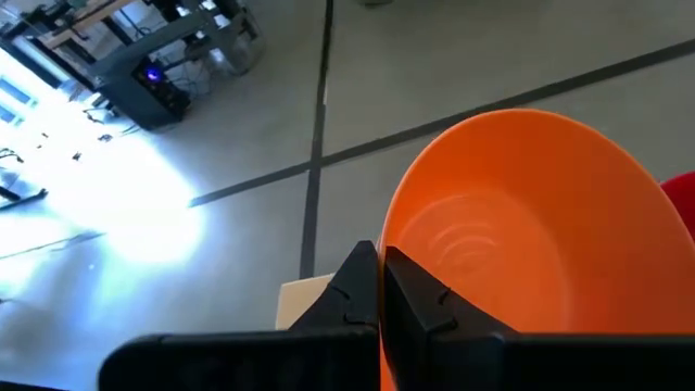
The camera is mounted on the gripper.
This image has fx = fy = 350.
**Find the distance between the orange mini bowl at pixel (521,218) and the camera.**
6 in.

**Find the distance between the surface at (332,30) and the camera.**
109 in.

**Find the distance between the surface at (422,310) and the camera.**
3 in.

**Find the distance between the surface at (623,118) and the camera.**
53 in.

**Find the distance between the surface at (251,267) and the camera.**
68 in.

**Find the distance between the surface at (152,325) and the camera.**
70 in.

